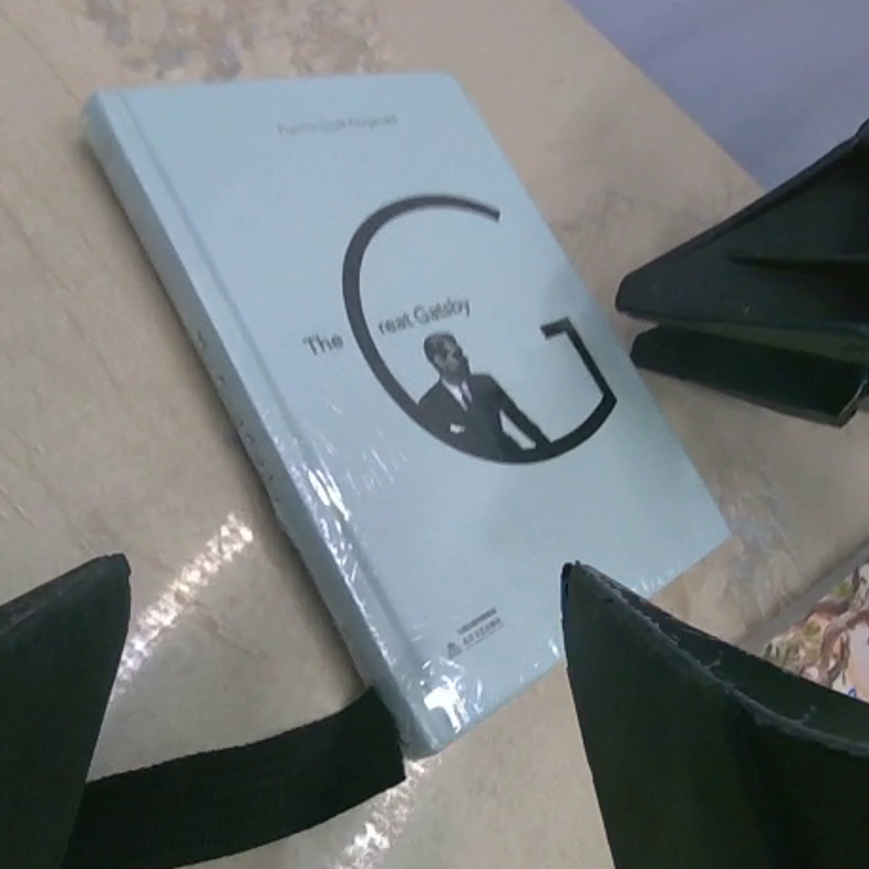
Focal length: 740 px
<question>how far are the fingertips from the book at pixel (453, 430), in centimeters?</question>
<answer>approx. 9.3 centimeters</answer>
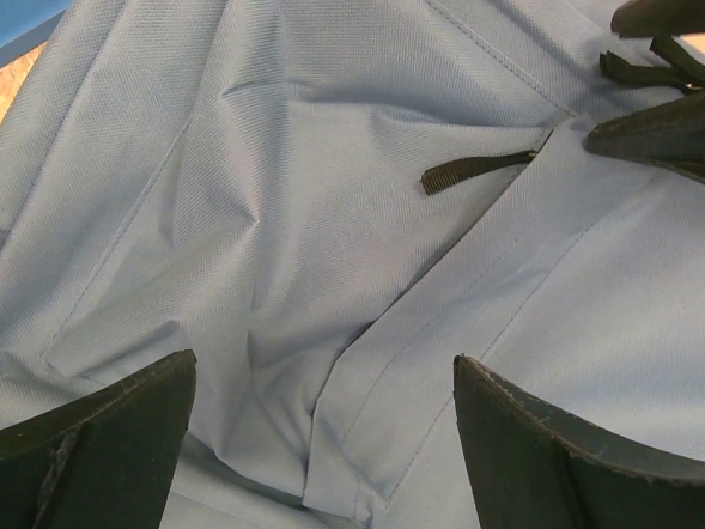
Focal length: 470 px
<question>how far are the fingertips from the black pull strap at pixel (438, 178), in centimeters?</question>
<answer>approx. 9.9 centimeters</answer>
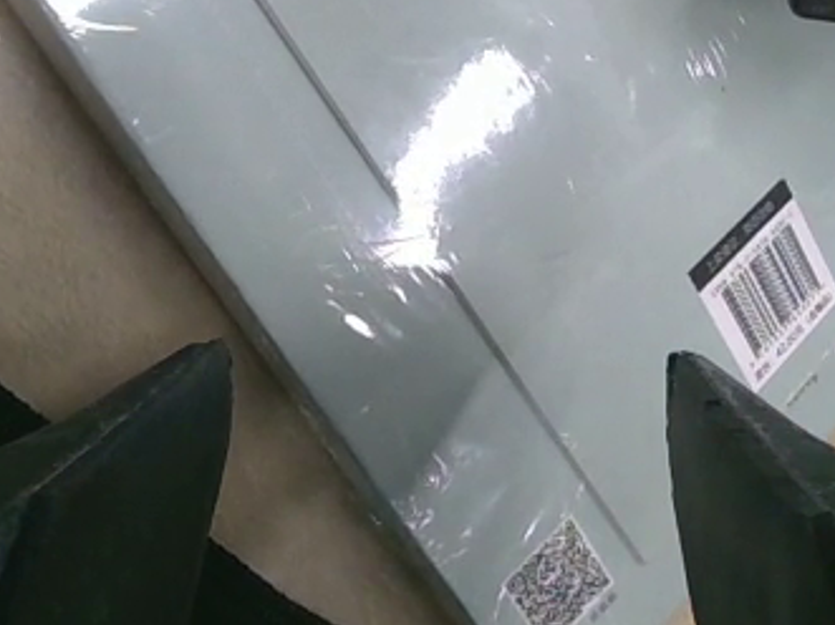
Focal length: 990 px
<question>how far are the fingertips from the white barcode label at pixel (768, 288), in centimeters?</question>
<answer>approx. 8.8 centimeters</answer>
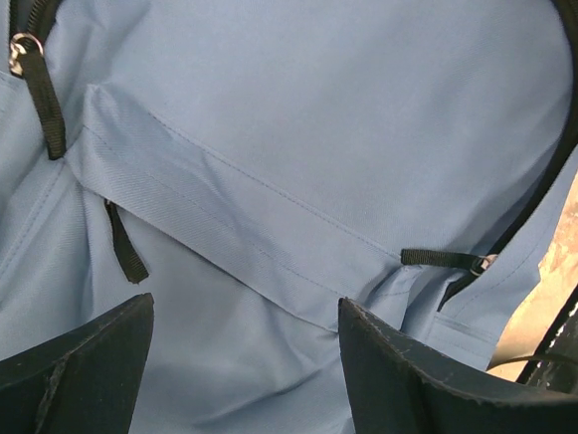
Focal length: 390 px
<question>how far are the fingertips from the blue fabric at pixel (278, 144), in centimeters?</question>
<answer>approx. 11.7 centimeters</answer>
